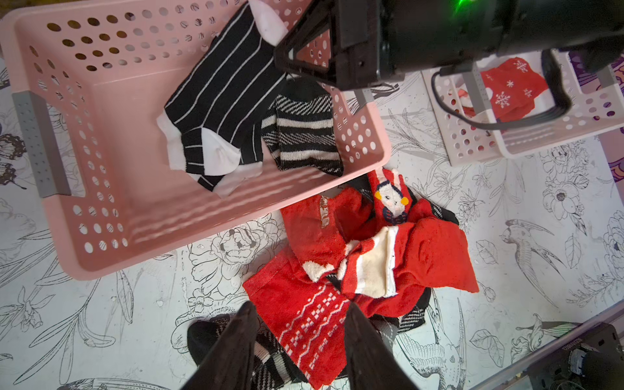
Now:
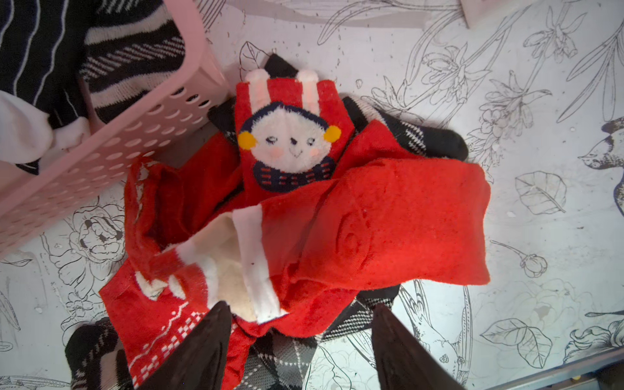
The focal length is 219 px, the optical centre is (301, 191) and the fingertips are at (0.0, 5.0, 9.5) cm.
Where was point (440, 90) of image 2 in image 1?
[441, 191]
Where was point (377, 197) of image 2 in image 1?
[433, 235]
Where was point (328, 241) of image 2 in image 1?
[416, 253]
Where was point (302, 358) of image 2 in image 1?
[393, 334]
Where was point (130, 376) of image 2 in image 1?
[281, 345]
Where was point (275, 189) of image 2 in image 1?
[390, 222]
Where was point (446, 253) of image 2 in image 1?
[460, 271]
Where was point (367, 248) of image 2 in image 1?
[430, 261]
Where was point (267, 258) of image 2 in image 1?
[395, 256]
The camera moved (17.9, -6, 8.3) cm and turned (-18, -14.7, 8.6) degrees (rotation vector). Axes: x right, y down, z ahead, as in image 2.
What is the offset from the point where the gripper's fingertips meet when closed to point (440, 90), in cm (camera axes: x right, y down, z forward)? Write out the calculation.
Match in image 1: (441, 191)
Lens distortion: small
With the camera's turn undone = (441, 191) rotated by (18, 14.7, -8.6) degrees = (547, 76)
Disparity in x = 547 - 440 = 107 px
Pixels from centre = 547 - 301 = 246 px
Depth = (focal length × move right - pixels from centre × move ahead) / disparity = (219 × 17.9 - 246 × 8.3) / 107 = (3920.1 - 2041.8) / 107 = 1878.3 / 107 = 17.6 cm
Right of the camera ≈ 11.2 cm
Down from the camera ≈ -7.6 cm
From the fingertips = (right, down, depth) - fingertips = (11.2, -7.6, 17.6) - (0.0, 5.0, 9.5) = (11.2, -12.6, 8.1) cm
Between the fingers? no
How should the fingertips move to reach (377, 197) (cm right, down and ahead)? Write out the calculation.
Match in image 1: (433, 235)
Lens distortion: small
With the camera's turn undone = (433, 235) rotated by (18, 14.7, -8.6) degrees = (527, 138)
Disparity in x = 527 - 377 = 150 px
Pixels from centre = 527 - 301 = 226 px
Depth = (focal length × move right - pixels from centre × move ahead) / disparity = (219 × 17.9 - 226 × 8.3) / 150 = (3920.1 - 1875.8) / 150 = 2044.3 / 150 = 13.6 cm
Right of the camera = (x - centre x) × depth / focal length = (377 - 301) × 13.6 / 219 = 4.7 cm
Down from the camera = (y - centre y) × depth / focal length = (197 - 191) × 13.6 / 219 = 0.4 cm
From the fingertips = (right, down, depth) - fingertips = (4.7, 0.4, 13.6) - (0.0, 5.0, 9.5) = (4.7, -4.6, 4.1) cm
Between the fingers? no
